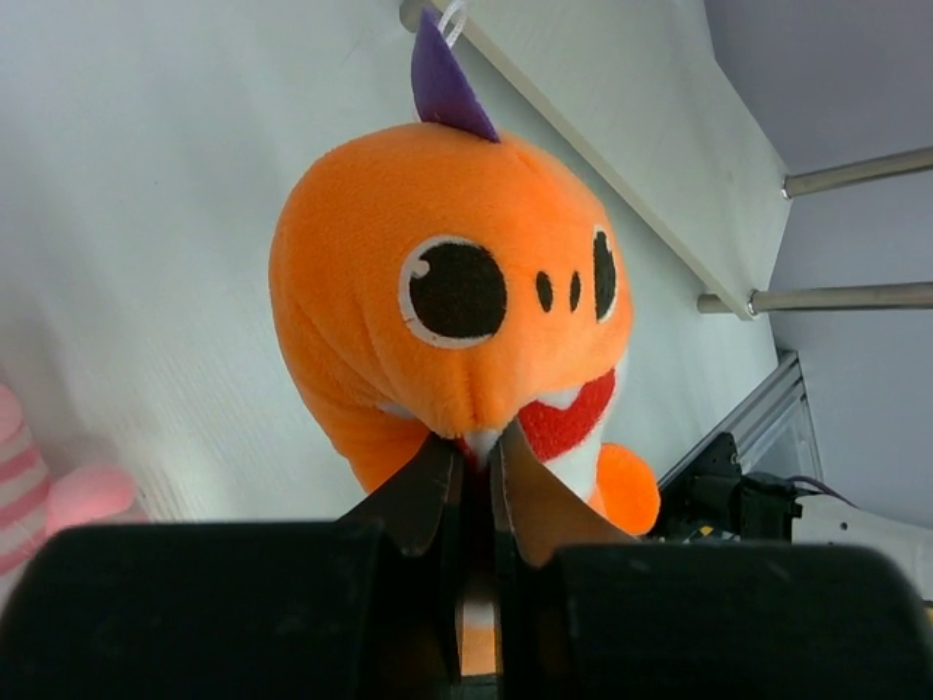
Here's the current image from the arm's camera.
(1) Would a person carrying the pink striped toy over to the plush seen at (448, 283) have to move it toward the right or the left side of the photo?
Solution: right
(2) To get the plush onto the pink striped toy, is the required image direction down or up?
Solution: down
(3) When the pink striped toy is the comparison point, does the plush sit closer to the camera or farther from it?
Solution: closer
